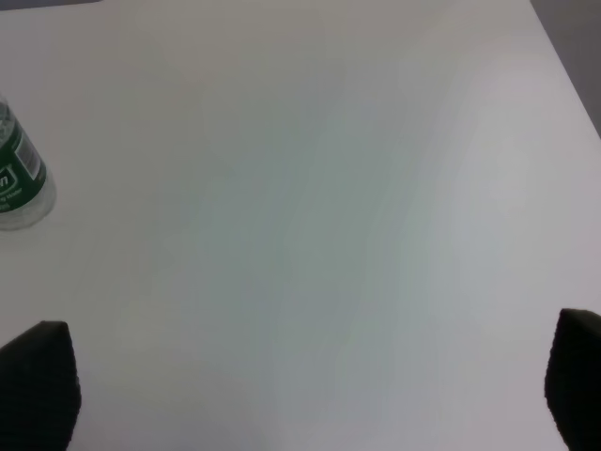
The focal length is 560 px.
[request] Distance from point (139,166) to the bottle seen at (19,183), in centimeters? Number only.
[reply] 9.8
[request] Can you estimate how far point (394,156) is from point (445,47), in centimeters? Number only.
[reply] 15.6
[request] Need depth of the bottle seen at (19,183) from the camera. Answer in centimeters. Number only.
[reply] 39.2
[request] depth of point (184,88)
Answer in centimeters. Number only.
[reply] 52.1
